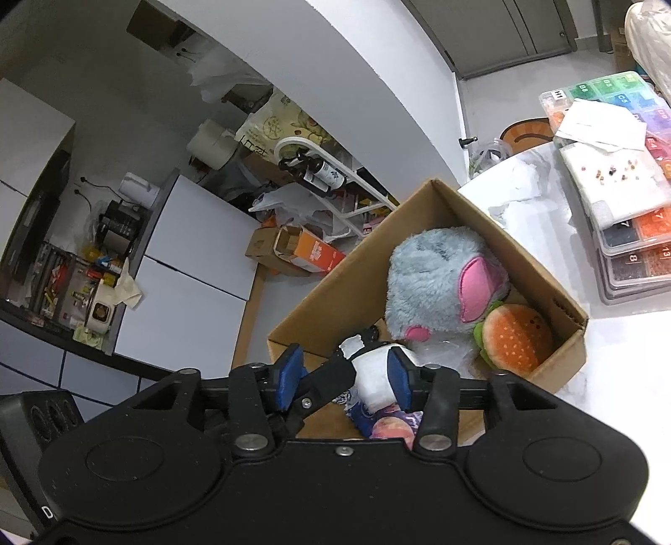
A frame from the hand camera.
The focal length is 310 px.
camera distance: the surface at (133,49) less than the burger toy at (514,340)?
No.

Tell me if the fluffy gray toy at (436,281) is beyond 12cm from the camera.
Yes.

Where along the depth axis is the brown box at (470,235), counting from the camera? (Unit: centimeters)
21.1cm.

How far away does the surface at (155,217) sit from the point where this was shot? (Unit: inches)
53.3in.

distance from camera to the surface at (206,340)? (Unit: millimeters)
1486mm.

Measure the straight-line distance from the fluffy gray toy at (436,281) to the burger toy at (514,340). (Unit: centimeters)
7.0cm.

